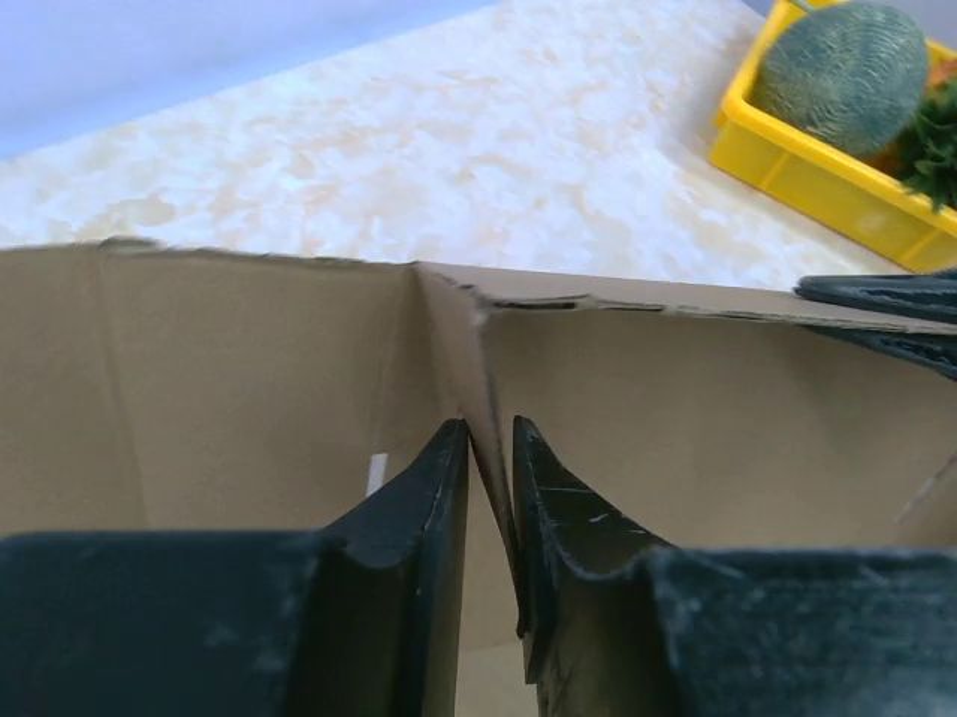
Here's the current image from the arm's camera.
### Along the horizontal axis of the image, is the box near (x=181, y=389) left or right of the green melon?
Left

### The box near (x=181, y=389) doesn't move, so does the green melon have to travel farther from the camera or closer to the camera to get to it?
Closer

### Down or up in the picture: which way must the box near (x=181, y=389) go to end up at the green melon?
Up

